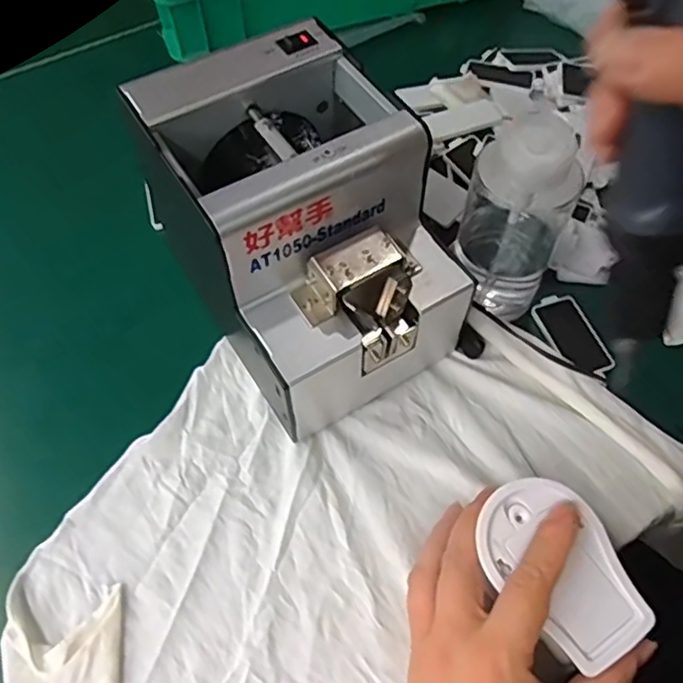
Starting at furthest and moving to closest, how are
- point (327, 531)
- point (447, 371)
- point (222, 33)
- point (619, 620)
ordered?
point (222, 33) > point (447, 371) > point (327, 531) > point (619, 620)

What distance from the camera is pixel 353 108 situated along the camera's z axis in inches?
14.55

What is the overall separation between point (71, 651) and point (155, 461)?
0.107 metres

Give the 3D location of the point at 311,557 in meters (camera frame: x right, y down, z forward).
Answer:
(-0.017, 0.121, 0.353)

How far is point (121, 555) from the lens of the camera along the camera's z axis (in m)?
0.354

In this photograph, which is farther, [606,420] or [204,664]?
[606,420]

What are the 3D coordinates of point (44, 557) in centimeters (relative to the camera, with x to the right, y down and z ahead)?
(-16.6, 12.1, 35.4)

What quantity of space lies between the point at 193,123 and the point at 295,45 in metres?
0.075

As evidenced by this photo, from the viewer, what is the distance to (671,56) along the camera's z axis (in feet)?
0.685

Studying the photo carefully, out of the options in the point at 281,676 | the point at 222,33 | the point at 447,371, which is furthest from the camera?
the point at 222,33

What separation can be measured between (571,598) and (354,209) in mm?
222

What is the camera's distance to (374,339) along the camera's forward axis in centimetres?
34.3

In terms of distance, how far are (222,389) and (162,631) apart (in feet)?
0.473

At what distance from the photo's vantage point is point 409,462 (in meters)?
0.380

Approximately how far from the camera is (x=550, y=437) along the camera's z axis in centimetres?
38.9

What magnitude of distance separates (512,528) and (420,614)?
0.201 feet

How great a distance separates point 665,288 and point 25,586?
16.85 inches

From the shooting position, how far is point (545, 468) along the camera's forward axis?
38.1cm

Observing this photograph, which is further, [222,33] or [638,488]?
[222,33]

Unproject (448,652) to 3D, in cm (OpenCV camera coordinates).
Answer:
(4.8, 14.0, 28.4)

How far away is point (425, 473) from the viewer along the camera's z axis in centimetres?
37.7

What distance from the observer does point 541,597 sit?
0.280m
